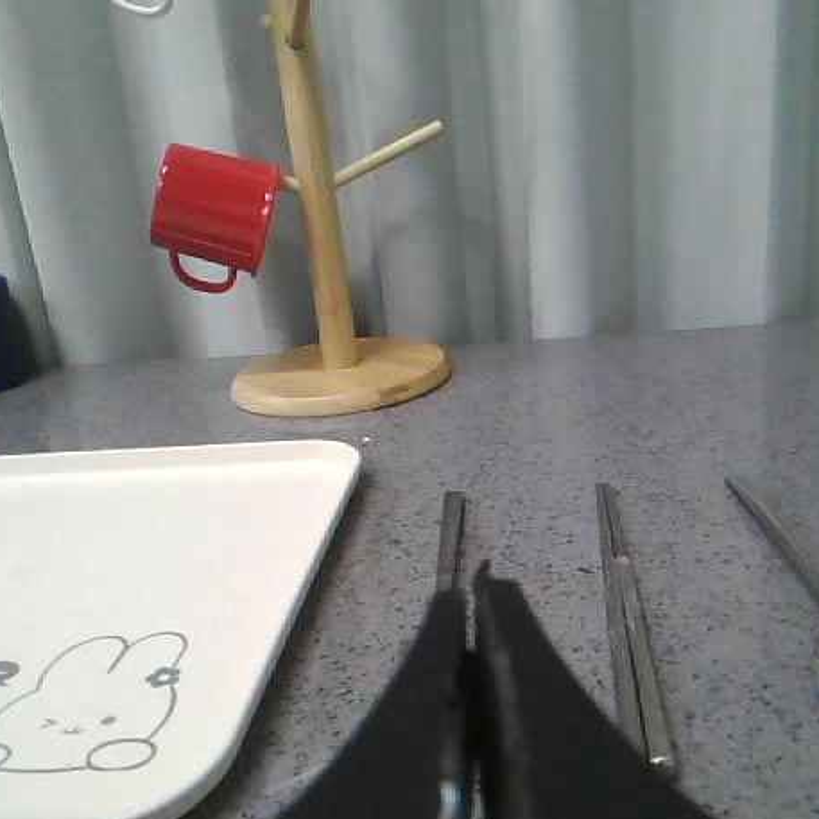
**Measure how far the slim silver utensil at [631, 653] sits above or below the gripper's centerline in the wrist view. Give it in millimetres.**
Down 107 millimeters.

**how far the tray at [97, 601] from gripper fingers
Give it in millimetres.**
281 millimeters.

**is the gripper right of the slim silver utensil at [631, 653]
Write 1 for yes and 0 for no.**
0

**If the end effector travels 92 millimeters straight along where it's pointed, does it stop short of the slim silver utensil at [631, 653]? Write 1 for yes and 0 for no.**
1

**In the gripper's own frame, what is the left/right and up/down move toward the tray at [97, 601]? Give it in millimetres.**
Left 148 millimeters / down 124 millimeters.

